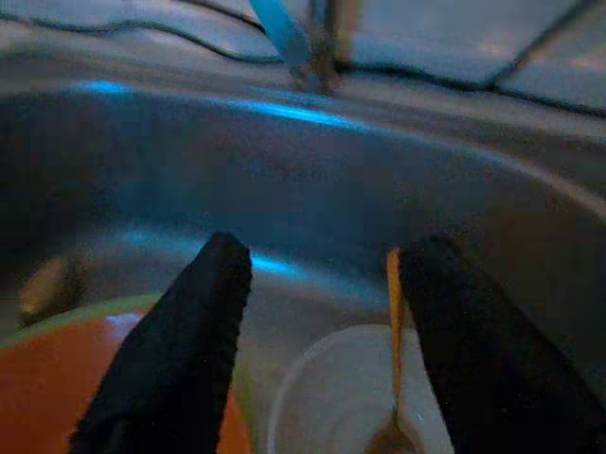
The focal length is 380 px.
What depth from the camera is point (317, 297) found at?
34.7 cm

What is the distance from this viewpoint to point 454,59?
12.71 inches

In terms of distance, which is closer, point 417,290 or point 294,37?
point 417,290

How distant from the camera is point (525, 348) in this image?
62 mm

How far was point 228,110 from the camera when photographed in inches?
11.96

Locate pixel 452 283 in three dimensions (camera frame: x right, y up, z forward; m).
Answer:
(0.031, -0.012, 0.078)

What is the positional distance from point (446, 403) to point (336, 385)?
0.212 meters

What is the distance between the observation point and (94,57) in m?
0.337

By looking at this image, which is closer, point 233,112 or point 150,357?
point 150,357

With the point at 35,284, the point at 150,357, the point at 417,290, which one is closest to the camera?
the point at 150,357

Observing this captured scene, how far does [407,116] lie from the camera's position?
0.971 feet

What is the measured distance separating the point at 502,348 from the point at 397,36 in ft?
1.071

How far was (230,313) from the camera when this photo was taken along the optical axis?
0.077 meters

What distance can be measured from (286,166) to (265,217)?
0.187 feet

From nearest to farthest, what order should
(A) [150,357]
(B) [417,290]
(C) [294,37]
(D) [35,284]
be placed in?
(A) [150,357], (B) [417,290], (C) [294,37], (D) [35,284]

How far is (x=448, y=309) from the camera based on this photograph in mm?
77

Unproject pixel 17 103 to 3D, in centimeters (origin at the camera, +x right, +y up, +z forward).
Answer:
(-21.9, 9.4, 28.9)

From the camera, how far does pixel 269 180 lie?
12.91 inches

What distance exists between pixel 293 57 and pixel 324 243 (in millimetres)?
159

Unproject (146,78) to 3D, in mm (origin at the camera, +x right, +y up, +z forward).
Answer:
(-132, 124, 318)

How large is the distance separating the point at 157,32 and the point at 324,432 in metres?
0.379

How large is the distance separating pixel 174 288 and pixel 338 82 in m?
0.295
